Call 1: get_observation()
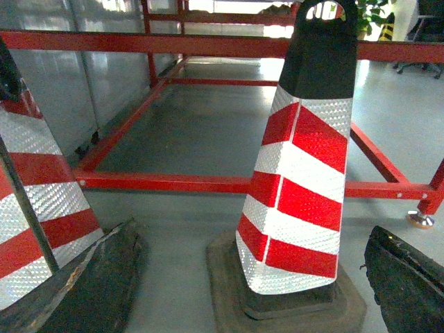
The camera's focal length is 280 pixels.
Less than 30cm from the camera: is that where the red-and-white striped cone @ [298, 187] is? No
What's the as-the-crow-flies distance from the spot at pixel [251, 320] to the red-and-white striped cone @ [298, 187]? 33.9cm
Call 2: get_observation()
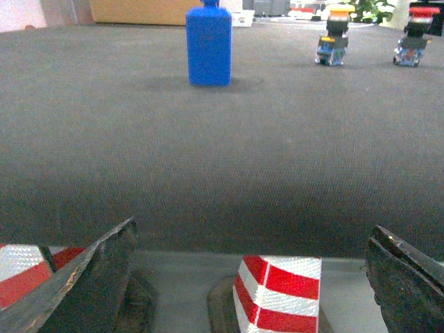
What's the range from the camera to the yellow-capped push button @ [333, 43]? 40.0cm
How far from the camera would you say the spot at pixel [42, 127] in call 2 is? 21.8cm
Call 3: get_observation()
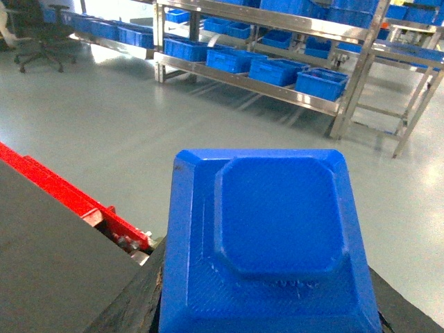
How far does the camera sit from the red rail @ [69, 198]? 46.3cm
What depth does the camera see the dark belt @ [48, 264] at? 36.0cm
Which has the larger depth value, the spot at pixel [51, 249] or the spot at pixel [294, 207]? The spot at pixel [51, 249]
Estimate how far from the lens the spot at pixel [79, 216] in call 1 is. 58.6cm
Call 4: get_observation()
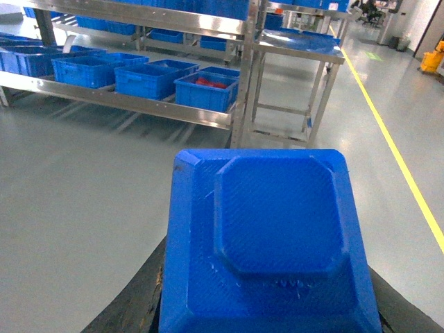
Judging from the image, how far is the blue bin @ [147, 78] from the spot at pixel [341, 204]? 196.4cm
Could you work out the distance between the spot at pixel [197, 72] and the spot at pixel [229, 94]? 48.9cm
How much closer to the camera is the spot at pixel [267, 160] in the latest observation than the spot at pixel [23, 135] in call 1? 38.7cm
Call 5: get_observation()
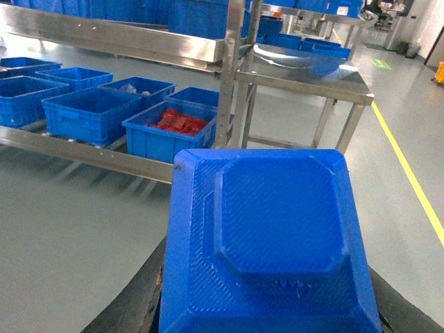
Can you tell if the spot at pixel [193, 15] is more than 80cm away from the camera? Yes
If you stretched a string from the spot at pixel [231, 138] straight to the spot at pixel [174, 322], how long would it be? 127.5cm
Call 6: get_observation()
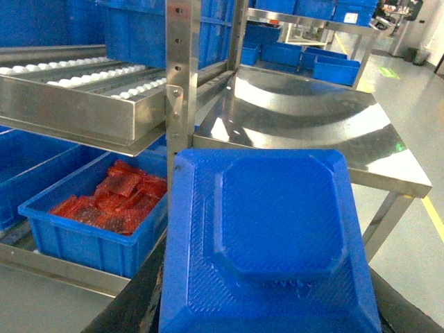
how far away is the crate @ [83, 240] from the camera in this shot 75.9cm
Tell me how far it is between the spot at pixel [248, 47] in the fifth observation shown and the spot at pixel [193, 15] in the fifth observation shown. 32.7cm
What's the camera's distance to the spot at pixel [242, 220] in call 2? 17.7cm
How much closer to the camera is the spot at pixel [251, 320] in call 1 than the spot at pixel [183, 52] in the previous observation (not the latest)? 32.7cm
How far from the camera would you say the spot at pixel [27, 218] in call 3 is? 41.6cm
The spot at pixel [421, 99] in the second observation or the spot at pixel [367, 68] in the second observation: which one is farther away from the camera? The spot at pixel [367, 68] in the second observation
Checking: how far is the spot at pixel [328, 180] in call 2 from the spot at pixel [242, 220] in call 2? 5.8cm
